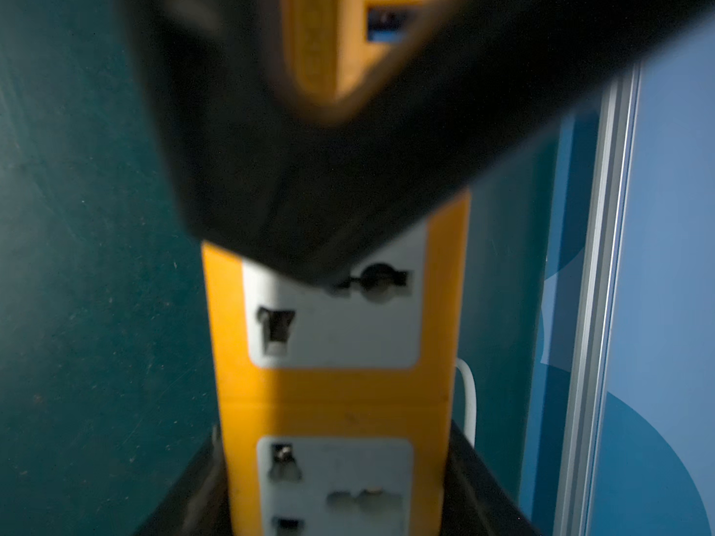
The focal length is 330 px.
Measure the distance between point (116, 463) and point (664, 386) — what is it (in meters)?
0.578

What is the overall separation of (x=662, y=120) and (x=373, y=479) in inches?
22.23

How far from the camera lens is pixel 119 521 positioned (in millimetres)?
230

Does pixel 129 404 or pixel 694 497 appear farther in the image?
pixel 694 497

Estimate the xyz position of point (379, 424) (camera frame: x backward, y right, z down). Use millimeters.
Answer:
(-69, 4, 29)

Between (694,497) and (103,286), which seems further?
(694,497)

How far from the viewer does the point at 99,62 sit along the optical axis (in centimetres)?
18.5

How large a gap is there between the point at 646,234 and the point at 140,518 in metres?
0.604

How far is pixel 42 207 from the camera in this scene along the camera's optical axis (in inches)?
7.07

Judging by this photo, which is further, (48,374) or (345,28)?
(48,374)

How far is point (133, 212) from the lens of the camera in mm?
207

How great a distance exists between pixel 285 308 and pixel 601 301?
1.631ft

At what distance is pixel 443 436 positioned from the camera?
73 mm

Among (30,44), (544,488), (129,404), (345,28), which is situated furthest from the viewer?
(544,488)

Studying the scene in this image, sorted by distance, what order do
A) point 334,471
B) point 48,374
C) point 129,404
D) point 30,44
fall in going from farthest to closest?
point 129,404 → point 48,374 → point 30,44 → point 334,471

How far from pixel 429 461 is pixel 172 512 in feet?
0.168

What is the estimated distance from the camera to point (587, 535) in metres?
0.487

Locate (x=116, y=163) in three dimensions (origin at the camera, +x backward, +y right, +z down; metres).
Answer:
(-0.198, -0.159, -0.064)

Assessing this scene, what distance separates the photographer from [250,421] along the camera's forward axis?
6.7 centimetres

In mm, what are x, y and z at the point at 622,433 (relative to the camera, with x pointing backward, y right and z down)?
(-475, 338, 196)

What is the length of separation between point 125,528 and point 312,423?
26.9cm

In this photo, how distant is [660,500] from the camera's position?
44.7 centimetres

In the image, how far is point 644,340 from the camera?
45.8 cm
